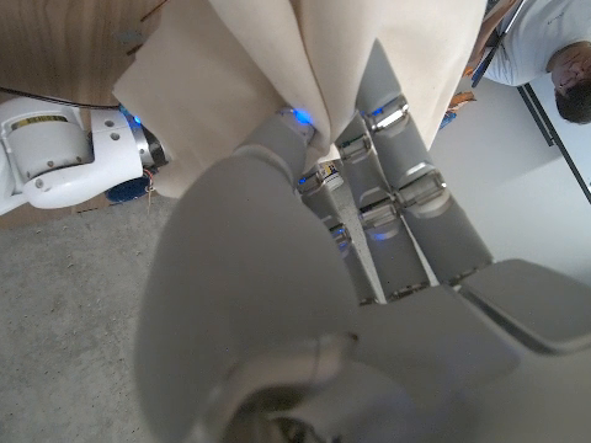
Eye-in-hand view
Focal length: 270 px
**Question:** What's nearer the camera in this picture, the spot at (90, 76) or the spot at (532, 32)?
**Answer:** Should be the spot at (90, 76).

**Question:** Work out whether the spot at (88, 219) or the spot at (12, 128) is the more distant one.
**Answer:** the spot at (88, 219)

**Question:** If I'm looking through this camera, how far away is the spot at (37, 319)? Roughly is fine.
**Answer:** The depth is 55 centimeters.

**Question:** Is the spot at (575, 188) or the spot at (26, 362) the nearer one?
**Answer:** The spot at (26, 362) is closer.

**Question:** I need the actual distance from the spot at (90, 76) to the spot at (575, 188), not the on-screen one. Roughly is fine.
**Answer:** It's about 236 centimeters.

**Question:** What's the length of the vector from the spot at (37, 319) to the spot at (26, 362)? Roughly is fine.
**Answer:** Roughly 8 centimeters in a straight line.

